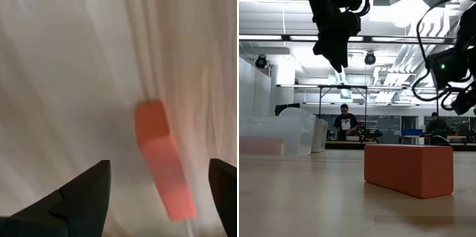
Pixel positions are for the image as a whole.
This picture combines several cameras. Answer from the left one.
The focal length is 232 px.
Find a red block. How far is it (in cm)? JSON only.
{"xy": [163, 169], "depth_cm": 10.7}
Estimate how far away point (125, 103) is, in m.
0.12
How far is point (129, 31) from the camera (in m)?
0.10
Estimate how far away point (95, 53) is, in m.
0.10
